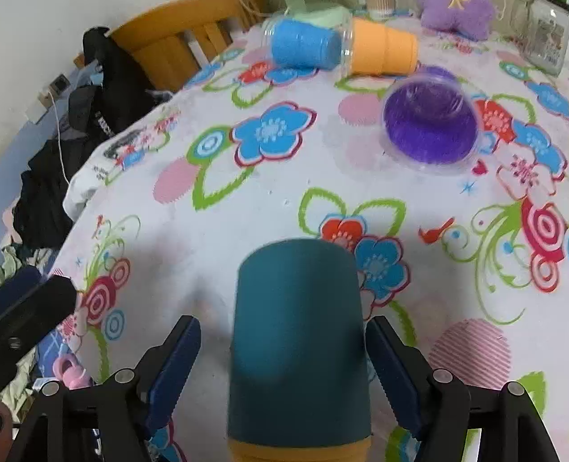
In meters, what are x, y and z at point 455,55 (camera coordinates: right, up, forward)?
(0.232, 0.244, 0.266)

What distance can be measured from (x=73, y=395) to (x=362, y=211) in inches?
7.52

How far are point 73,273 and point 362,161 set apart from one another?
0.323 m

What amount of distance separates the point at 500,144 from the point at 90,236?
43.7 centimetres

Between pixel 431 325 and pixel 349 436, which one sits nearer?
pixel 349 436

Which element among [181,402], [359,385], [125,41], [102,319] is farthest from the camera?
[125,41]

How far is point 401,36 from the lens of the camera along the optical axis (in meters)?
0.216

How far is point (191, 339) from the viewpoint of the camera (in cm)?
10.1

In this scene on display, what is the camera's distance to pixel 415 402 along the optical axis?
0.202ft

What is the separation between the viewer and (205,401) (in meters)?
0.149

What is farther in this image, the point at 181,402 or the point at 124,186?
the point at 124,186

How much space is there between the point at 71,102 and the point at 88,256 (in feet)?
2.913

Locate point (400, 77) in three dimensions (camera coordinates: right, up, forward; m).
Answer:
(0.131, 0.177, 0.259)

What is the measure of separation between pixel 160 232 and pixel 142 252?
2.5 centimetres

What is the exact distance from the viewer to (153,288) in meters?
0.204

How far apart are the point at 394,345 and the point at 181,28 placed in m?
0.846

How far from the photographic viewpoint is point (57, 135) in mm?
761

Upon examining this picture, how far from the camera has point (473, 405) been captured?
0.056 meters

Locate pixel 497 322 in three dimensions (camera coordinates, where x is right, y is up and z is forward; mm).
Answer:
(130, -53, 124)

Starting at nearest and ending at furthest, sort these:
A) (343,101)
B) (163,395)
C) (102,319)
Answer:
(163,395) < (102,319) < (343,101)

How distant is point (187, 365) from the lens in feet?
0.304

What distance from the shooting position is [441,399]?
0.191 feet

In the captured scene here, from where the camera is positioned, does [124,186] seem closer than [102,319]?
No
